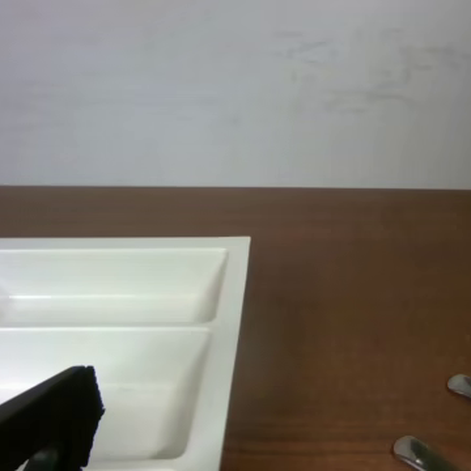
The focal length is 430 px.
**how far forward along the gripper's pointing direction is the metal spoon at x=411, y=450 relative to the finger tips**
roughly 4.4 inches

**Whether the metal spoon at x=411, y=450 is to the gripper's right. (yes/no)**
yes

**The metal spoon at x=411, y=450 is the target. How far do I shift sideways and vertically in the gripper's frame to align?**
right by 2.7 inches; down by 6.3 inches

